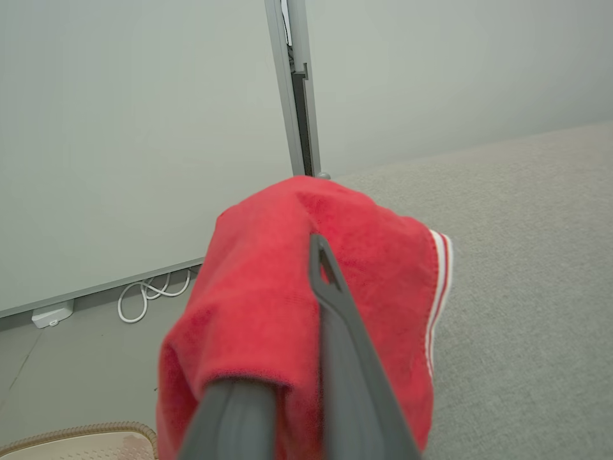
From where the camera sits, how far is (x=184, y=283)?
86.5 cm

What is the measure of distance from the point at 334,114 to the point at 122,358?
0.735 metres

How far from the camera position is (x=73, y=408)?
1.977 feet

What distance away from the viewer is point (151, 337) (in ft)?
2.384

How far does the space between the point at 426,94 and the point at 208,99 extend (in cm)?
49.9

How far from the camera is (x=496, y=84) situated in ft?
2.478

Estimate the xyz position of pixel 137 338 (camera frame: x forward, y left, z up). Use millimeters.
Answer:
(733, 404, -259)

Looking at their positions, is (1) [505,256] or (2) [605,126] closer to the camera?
(1) [505,256]

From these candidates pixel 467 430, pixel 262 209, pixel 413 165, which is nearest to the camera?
pixel 262 209

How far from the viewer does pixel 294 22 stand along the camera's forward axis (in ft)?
1.960

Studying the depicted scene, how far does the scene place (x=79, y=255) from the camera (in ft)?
2.407

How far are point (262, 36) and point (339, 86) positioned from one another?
190 mm

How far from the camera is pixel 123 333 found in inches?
29.58

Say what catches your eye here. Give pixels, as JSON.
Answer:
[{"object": "garment", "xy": [267, 287]}]

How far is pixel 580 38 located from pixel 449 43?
365 mm

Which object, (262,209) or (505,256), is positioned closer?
(262,209)

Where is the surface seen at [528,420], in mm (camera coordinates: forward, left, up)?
(187, -137, -118)

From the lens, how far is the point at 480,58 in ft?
2.329
